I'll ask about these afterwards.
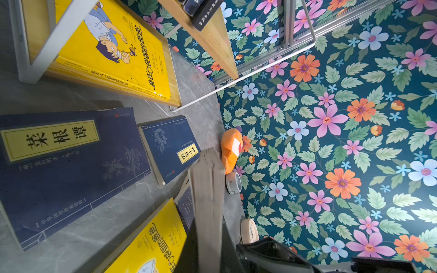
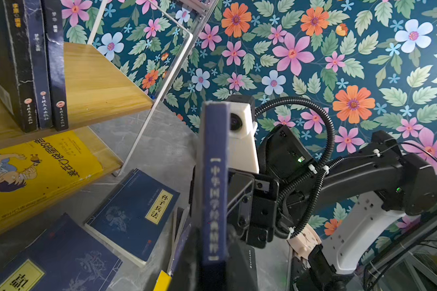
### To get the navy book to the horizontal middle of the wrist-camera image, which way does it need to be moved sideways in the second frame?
right

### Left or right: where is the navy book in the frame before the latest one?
left

